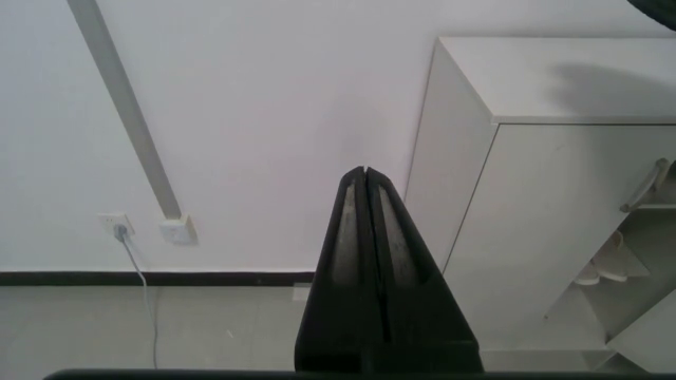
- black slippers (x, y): Not in the image
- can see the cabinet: Y
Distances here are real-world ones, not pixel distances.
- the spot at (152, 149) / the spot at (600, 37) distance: 30.7 inches
